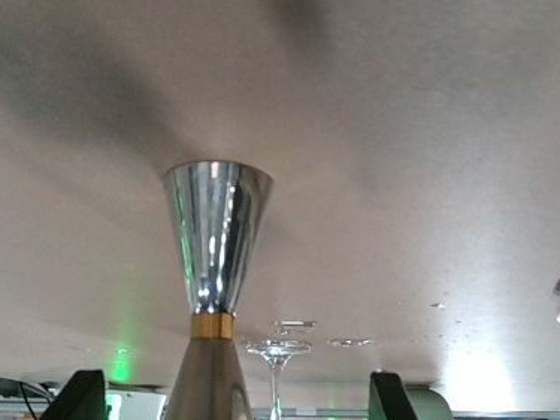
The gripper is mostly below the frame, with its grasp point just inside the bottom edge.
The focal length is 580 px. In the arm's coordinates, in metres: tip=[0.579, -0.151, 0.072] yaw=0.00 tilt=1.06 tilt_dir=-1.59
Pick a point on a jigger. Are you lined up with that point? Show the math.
Jigger: pixel (215, 326)
Where the gripper would land if lowered straight down: (236, 406)
Gap right in the picture ≈ -0.008 m
Gap up in the picture ≈ -0.014 m (measured in the arm's xy plane; from this camera angle, the point appears above the landing spot)
Picture right, in the arm's axes = (cos(yaw), sin(yaw)) = (cos(0.00), sin(0.00)) = (1.000, 0.000)
Picture up, in the arm's axes = (-sin(yaw), cos(yaw)) = (0.000, 1.000)
Move = gap right * picture right + gap up * picture up = -0.008 * (1.000, 0.000) + (-0.014) * (0.000, 1.000) = (-0.008, -0.014) m
Target = tip + move = (0.579, -0.151) + (-0.008, -0.014) = (0.571, -0.165) m
Length of the move = sqrt((-0.008)^2 + (-0.014)^2) = 0.016 m
Lined up (within 0.02 m)? 0.016 < 0.02, so yes
